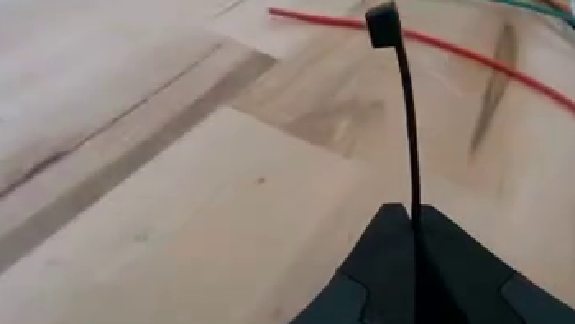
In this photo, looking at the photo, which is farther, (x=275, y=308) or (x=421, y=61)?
(x=421, y=61)

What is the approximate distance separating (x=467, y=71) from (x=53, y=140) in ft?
0.443

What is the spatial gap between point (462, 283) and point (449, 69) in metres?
0.134

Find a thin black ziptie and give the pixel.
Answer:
(408,124)

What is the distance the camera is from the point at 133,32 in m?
0.186

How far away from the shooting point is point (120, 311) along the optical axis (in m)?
0.110

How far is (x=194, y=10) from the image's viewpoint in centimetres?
20.1

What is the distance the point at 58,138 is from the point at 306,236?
0.069 meters

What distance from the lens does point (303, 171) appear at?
14.3cm

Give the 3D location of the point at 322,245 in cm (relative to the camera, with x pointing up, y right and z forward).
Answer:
(-1.9, 0.9, 12.5)

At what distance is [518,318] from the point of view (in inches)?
2.32

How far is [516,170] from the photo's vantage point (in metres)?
0.150

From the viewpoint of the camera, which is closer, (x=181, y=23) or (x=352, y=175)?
(x=352, y=175)

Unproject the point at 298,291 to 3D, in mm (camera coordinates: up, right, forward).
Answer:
(-27, 3, 115)

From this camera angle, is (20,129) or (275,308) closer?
(275,308)

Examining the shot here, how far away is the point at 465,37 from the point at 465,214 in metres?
0.100

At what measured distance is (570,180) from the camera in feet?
0.485

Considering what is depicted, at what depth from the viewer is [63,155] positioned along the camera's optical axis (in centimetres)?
14.0
